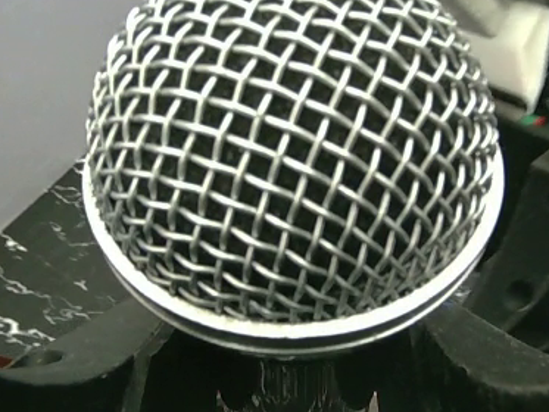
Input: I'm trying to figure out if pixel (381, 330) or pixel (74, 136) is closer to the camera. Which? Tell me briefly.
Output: Pixel (381, 330) is the nearer one.
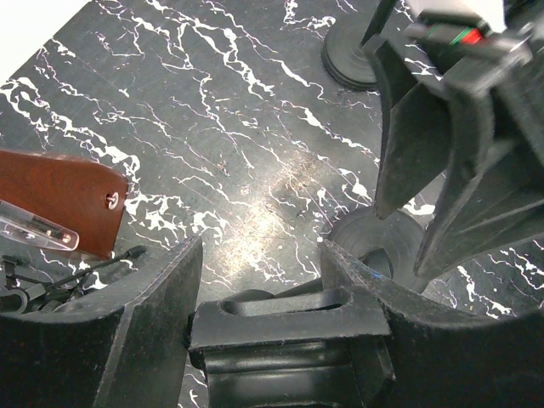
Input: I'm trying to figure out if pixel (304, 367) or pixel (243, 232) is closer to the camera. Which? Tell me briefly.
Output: Pixel (304, 367) is the nearer one.
